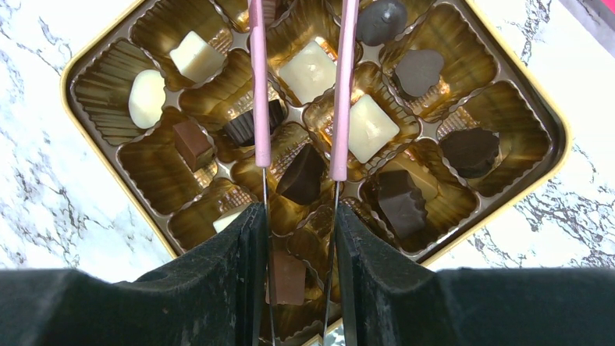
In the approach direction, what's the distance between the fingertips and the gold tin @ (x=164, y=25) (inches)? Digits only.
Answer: 3.3
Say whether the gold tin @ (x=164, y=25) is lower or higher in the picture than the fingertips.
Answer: Higher.
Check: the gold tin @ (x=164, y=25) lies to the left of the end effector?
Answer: Yes.
